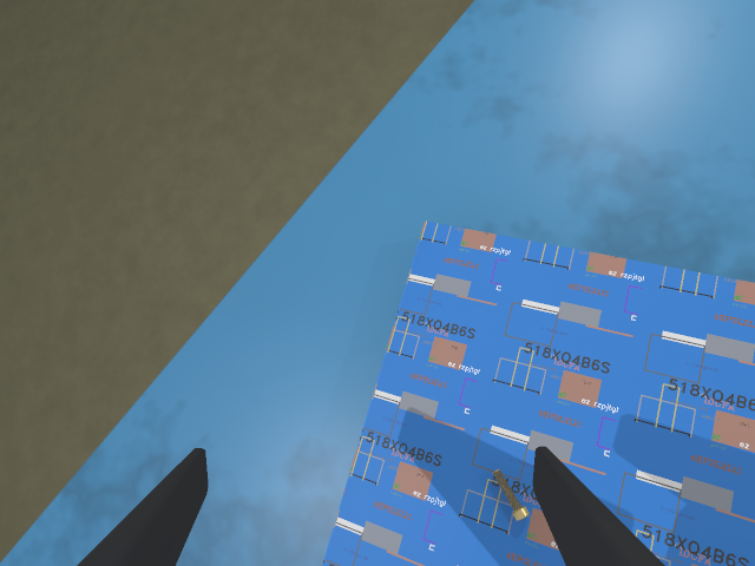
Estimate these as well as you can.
What lateral and vertical jog brings the TCP onto the line toward the bolt? Use meters. A rough figure will do. Reply in plain English. Centering the claw on the bolt means moving it 0.06 m right and 0.05 m down.
Does the end effector need a leftward or rightward shift to align with the book? Reply in plain English. Aligning the TCP with the book requires a shift to the right.
How much more must the gripper move forward for its fingers to be level with the bolt? Use meters. A rough figure will do. Reply in plain English. The remaining forward travel before the fingers are even with the bolt is 0.05 m.
